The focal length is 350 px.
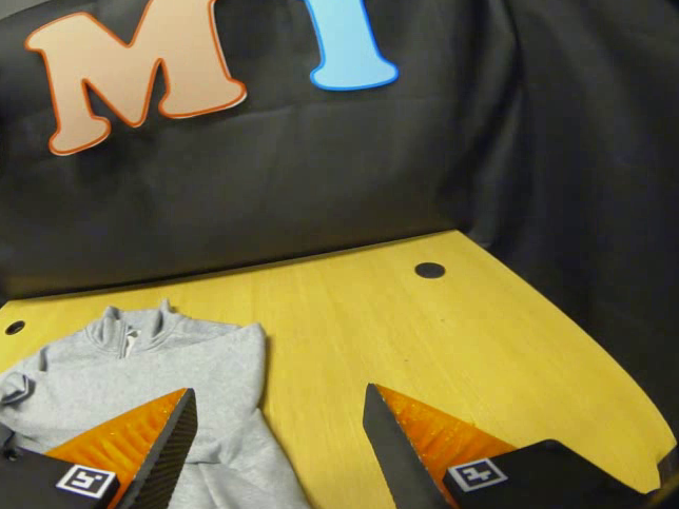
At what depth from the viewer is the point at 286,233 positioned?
0.610 metres

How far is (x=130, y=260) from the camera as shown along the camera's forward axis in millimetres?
556

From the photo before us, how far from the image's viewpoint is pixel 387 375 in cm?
35.8

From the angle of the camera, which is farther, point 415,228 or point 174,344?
point 415,228

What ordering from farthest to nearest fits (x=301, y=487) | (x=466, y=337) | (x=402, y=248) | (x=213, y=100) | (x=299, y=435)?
(x=402, y=248) > (x=213, y=100) > (x=466, y=337) > (x=299, y=435) > (x=301, y=487)

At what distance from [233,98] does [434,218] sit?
46.6cm

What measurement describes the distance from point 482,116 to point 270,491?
76.3 centimetres

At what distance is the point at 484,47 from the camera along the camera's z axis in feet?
1.826

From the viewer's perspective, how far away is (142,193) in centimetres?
51.8

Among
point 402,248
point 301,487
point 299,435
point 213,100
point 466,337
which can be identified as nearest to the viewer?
point 301,487

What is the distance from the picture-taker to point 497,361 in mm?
350

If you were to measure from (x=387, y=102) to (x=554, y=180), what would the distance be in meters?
0.416

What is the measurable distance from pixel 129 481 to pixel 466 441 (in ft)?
0.356

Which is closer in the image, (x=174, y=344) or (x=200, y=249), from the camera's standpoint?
(x=174, y=344)

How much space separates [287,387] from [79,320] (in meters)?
0.428

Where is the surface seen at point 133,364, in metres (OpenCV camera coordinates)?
(-0.259, 0.165, 0.355)

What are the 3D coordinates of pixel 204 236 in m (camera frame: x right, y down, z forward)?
(-0.244, -0.037, 0.576)

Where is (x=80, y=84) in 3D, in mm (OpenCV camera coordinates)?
(-429, -342, 384)

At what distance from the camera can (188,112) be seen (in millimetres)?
495

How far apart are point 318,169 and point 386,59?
0.934ft

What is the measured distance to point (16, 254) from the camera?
0.461m

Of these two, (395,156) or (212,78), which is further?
(395,156)

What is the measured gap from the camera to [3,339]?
1.275 ft
